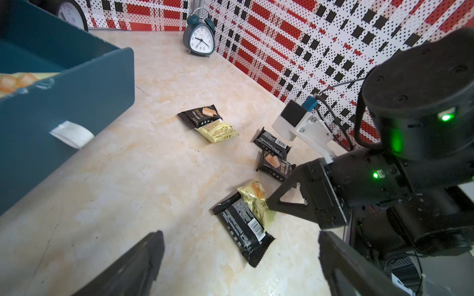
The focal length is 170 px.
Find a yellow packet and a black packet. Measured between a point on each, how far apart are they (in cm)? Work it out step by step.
Yellow packet: at (218, 132), depth ≈ 30.5 cm
Black packet: at (252, 241), depth ≈ 22.5 cm
Difference across the image ≈ 15.5 cm
Depth difference = 30.5 − 22.5 = 8.0 cm
Distance = √(difference across the image² + depth difference²) = √(15.5² + 8.0²) = 17.4 cm
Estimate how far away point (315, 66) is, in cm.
51.4
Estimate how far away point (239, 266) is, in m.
0.213
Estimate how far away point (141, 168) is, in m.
0.244
